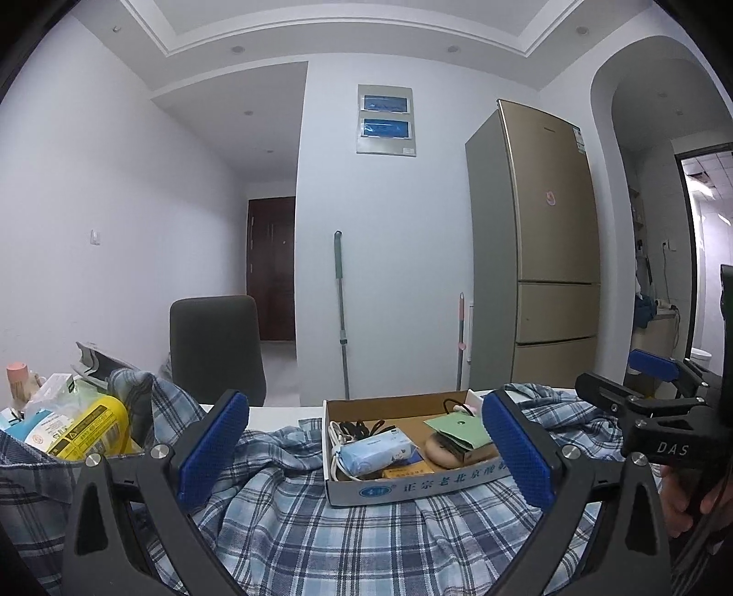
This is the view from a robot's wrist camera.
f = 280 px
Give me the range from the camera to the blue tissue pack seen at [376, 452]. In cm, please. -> 27.3 centimetres
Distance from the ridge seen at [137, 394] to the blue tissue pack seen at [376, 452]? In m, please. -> 0.269 metres
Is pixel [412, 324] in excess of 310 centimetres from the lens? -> No
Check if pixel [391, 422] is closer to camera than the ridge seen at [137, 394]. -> No
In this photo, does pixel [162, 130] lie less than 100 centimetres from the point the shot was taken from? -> No
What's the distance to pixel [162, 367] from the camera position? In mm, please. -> 1844 millimetres
